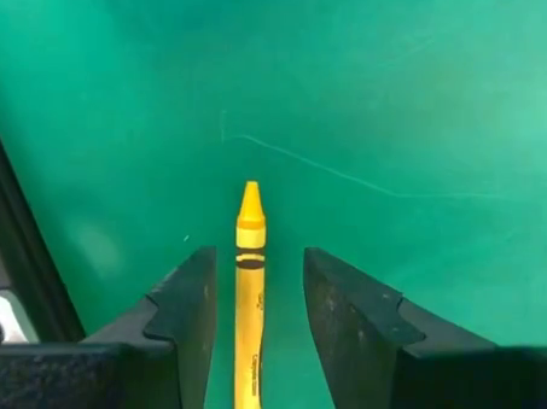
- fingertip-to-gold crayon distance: 0.7 cm
